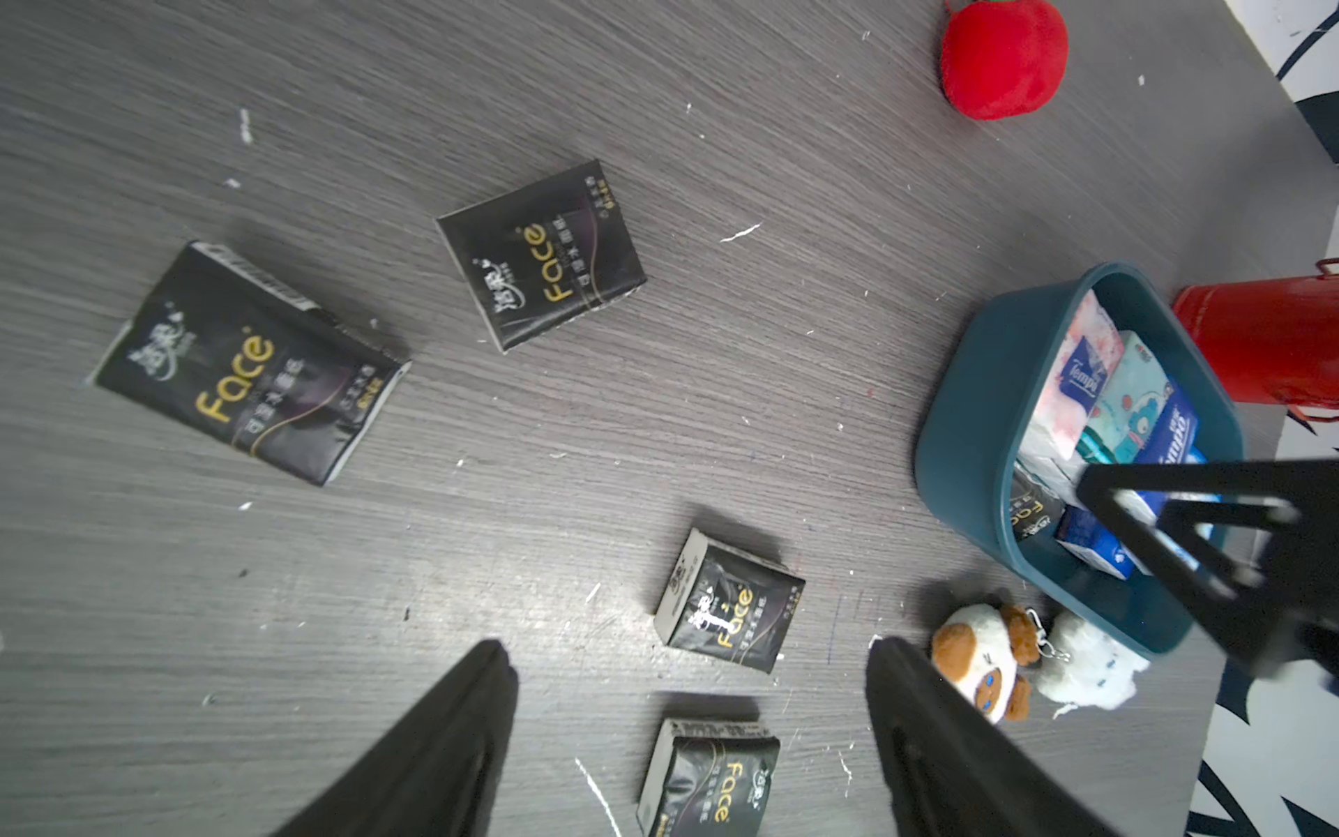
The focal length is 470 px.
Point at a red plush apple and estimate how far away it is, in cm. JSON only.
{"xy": [1006, 39], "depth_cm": 23.8}
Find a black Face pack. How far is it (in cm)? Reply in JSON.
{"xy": [230, 353], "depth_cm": 13.9}
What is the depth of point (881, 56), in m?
0.248
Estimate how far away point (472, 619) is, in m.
0.194
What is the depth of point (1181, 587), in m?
0.160
